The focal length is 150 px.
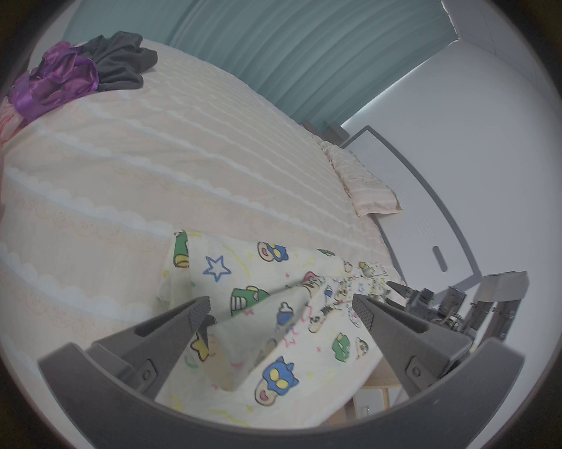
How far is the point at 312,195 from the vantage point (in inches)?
16.26

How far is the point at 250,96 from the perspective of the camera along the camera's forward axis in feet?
2.159

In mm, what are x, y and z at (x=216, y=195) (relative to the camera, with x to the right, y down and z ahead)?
(-85, -38, 190)

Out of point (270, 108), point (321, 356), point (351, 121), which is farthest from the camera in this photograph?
point (351, 121)

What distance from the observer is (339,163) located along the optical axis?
0.876 meters

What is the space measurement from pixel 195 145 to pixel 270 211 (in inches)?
6.62

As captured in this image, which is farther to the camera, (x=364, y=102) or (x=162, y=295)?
(x=364, y=102)

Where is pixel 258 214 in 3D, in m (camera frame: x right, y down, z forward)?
(-0.032, -0.016, 0.228)

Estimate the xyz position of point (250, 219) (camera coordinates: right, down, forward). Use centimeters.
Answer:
(-4.2, -0.7, 21.1)

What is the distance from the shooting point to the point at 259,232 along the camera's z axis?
209 millimetres

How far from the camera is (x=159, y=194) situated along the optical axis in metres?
0.136

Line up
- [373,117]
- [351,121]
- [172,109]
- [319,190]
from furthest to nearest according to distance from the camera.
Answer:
[351,121], [373,117], [319,190], [172,109]

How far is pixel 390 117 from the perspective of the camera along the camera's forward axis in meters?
1.001

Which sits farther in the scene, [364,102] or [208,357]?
[364,102]

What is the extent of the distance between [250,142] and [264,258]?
0.295 m

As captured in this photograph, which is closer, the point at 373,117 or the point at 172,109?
the point at 172,109

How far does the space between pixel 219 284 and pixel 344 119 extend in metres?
1.938

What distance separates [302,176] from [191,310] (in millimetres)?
434

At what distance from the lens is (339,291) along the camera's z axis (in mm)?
229

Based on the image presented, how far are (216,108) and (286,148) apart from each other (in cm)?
26.3

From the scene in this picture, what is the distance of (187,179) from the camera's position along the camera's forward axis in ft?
0.560

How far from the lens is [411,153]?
2.751 feet

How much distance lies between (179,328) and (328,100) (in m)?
1.841
